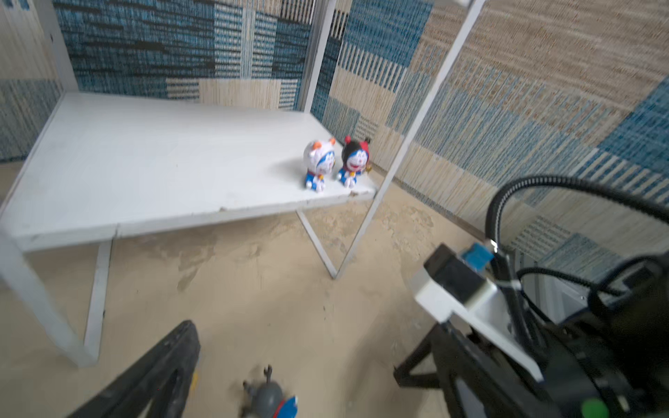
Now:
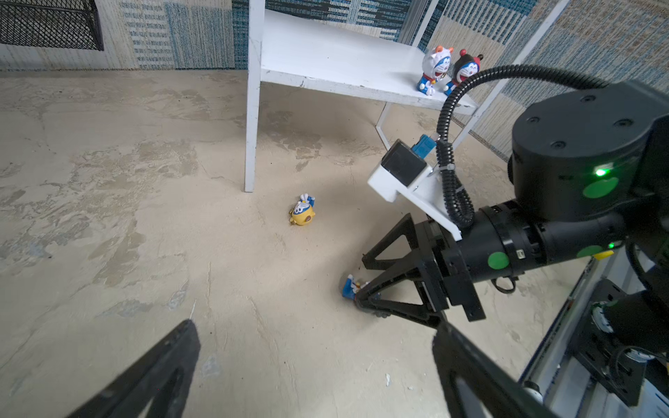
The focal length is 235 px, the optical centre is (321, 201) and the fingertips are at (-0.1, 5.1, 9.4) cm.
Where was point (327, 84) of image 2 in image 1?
[162, 223]
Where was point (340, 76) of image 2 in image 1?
[191, 199]
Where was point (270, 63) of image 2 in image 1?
[43, 220]
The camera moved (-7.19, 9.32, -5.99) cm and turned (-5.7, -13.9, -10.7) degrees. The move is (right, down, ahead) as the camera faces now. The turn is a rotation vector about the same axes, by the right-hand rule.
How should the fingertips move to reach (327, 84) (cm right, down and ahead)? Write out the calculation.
In image 1: (162, 223)
Lens distortion: small, but non-square pixels can throw off triangulation
Estimated depth ≈ 23.8 cm
Right of the camera ≈ 0.6 cm
Down from the camera ≈ -11.2 cm
From the fingertips = (right, down, depth) − fingertips = (0.6, -11.2, 23.8) − (-0.1, 5.1, 9.4) = (0.7, -16.3, 14.4) cm
Between the fingers? no
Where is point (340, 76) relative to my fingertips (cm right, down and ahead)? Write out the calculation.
In image 1: (191, 199)
Lens distortion: small, but non-square pixels can throw off triangulation
Estimated depth ≈ 25.0 cm
Right of the camera ≈ 2.1 cm
Down from the camera ≈ -12.5 cm
From the fingertips = (right, down, depth) − fingertips = (2.1, -12.5, 25.0) − (-0.1, 5.1, 9.4) = (2.2, -17.6, 15.6) cm
Between the fingers? no
